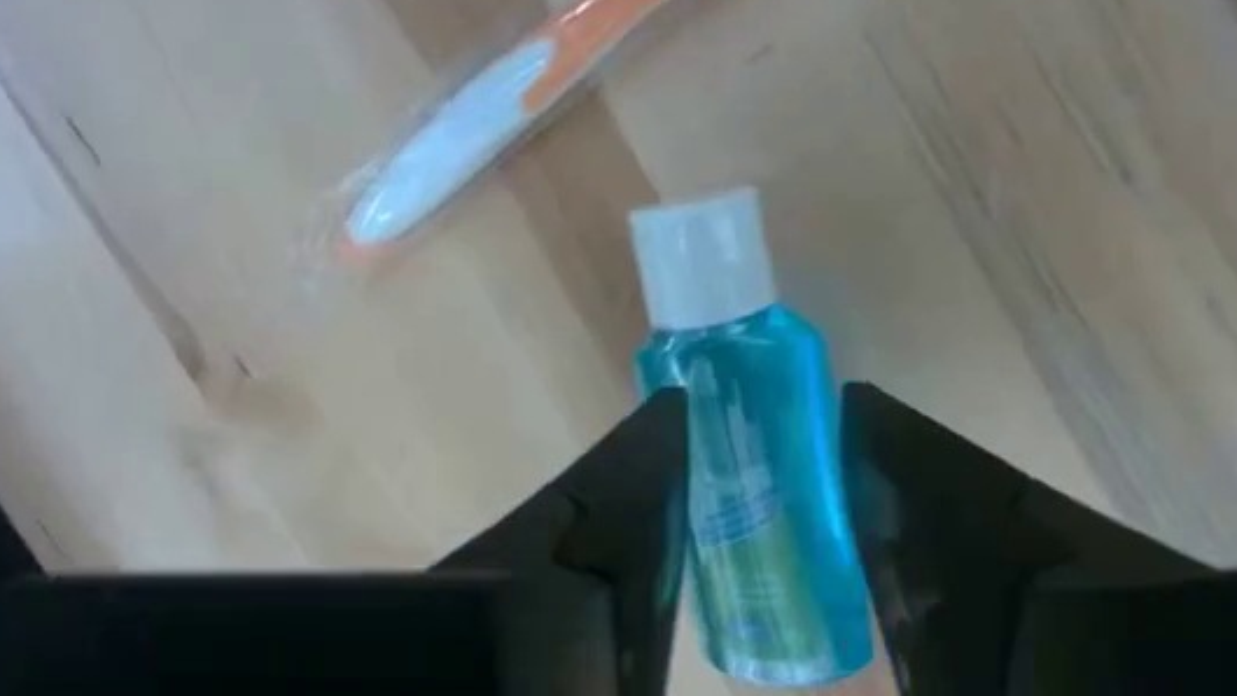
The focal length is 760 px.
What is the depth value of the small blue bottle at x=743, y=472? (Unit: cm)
The small blue bottle at x=743, y=472 sits about 12 centimeters away.
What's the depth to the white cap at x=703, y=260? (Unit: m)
Roughly 0.12 meters.
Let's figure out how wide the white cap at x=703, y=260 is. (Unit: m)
I'd say 0.02 meters.
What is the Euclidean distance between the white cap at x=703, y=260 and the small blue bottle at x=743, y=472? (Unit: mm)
Best guess: 35 millimeters.
